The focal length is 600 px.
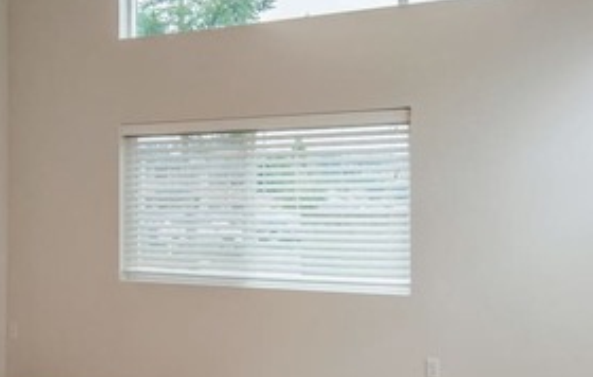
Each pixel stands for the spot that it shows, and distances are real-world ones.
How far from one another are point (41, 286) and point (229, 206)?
62.8 inches

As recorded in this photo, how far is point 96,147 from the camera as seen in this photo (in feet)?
13.6

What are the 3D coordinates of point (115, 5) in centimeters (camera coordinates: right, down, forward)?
(-129, -128, 411)

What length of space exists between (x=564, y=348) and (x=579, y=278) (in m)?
0.37

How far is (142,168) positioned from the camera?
4.13 meters

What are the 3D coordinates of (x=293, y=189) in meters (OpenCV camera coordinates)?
(-0.04, 0.01, 3.80)

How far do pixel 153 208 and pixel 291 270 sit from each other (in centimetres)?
108

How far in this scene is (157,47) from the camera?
4.00 meters

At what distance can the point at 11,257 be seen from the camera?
170 inches

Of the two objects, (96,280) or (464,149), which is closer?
(464,149)

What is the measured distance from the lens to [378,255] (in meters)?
3.62

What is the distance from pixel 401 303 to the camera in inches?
138

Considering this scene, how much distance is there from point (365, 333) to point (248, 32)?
1.99 metres

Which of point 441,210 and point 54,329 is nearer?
point 441,210

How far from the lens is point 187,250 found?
13.2ft

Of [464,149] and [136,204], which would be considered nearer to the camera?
[464,149]

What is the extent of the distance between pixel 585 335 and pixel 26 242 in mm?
3668

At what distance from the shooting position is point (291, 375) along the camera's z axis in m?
3.70

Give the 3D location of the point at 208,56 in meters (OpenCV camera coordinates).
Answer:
(-0.59, -0.86, 3.89)

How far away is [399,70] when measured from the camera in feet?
11.6

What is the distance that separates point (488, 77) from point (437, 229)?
880 millimetres
